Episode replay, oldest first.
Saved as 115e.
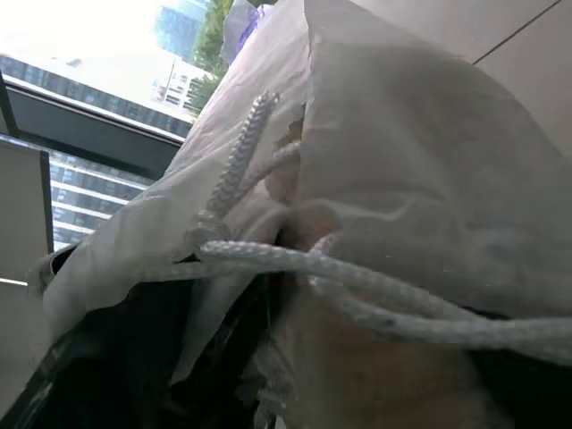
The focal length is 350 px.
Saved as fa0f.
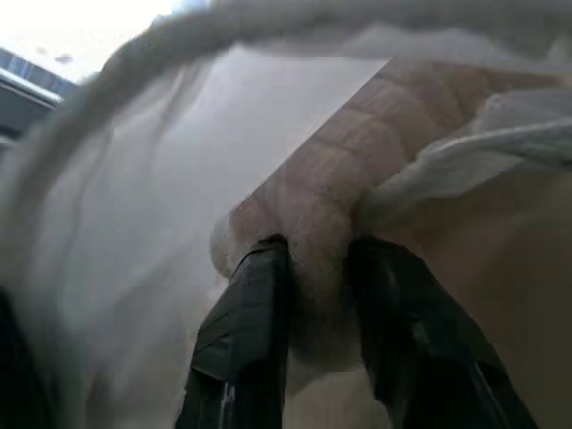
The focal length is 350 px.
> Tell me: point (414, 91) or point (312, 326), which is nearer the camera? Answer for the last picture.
Point (312, 326) is closest.
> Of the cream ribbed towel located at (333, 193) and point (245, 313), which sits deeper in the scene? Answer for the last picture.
The cream ribbed towel located at (333, 193) lies farther out.
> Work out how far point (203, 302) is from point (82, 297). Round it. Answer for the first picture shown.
Looks like 1 inch.
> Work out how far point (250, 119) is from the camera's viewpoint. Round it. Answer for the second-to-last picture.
The depth is 3 inches.
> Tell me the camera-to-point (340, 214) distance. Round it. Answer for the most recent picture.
Looks like 3 inches.
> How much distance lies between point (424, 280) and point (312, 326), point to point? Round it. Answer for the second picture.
That's roughly 1 inch.
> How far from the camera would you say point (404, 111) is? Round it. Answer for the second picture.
About 4 inches from the camera.
